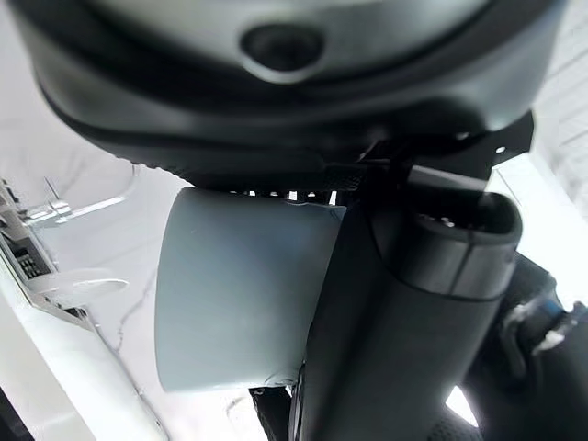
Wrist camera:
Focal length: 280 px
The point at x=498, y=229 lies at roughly 5.7 cm from the camera.
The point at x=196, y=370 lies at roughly 8.3 cm from the camera.
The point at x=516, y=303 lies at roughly 8.3 cm from the camera.
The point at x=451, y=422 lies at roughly 9.0 cm from the camera.
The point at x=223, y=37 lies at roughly 4.4 cm from the camera.
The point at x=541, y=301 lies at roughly 8.3 cm from the camera.
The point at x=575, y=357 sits 7.7 cm from the camera.
